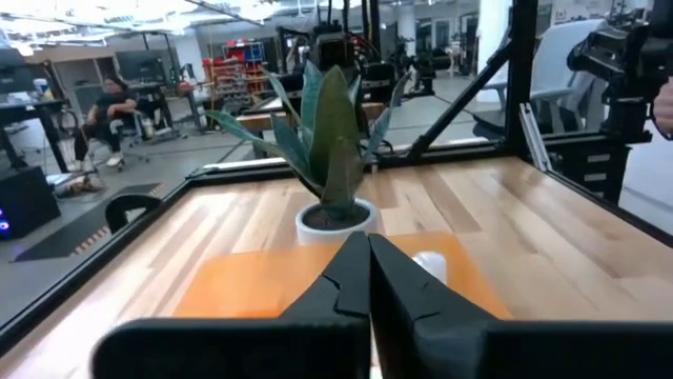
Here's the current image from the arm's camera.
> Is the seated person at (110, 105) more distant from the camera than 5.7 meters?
No
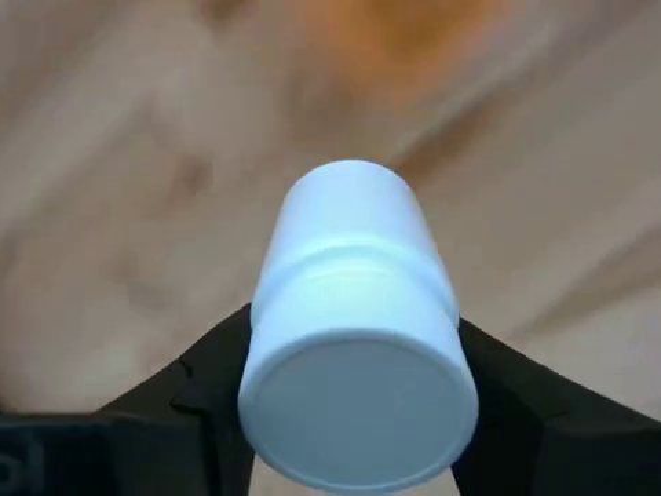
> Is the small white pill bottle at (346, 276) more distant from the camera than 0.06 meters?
Yes
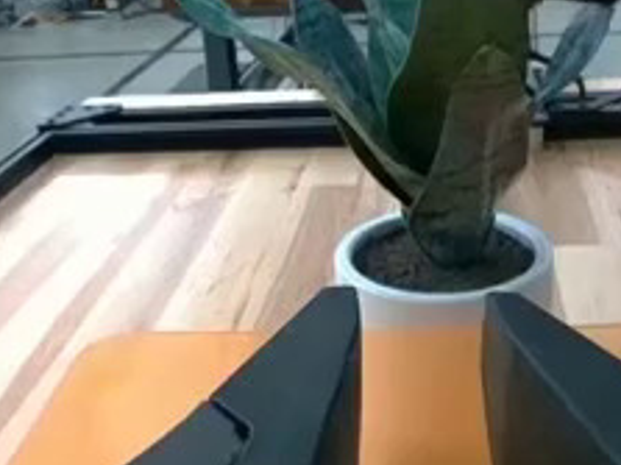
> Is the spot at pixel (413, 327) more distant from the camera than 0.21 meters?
Yes
